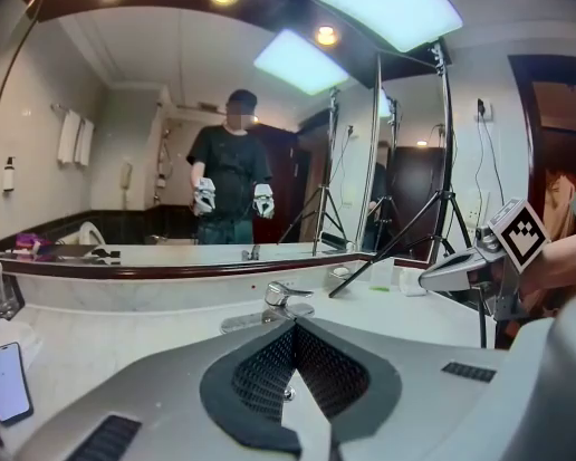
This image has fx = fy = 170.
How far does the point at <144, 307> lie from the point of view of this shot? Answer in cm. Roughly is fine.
34
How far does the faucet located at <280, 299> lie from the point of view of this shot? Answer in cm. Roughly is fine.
39
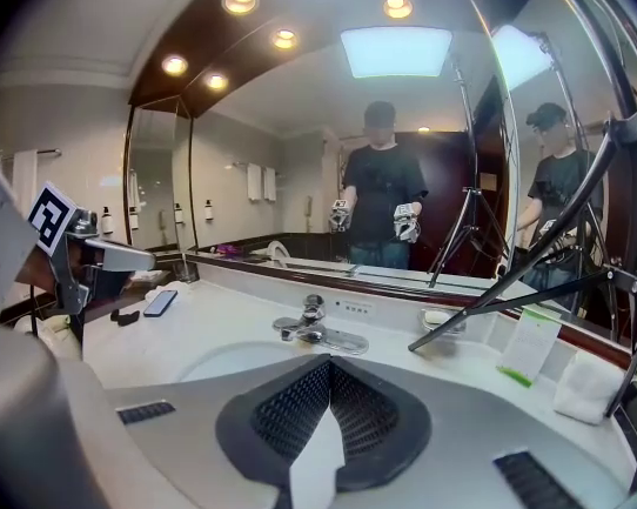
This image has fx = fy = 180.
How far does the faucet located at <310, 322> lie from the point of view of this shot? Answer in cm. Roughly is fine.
39
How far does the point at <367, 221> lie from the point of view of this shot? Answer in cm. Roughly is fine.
107
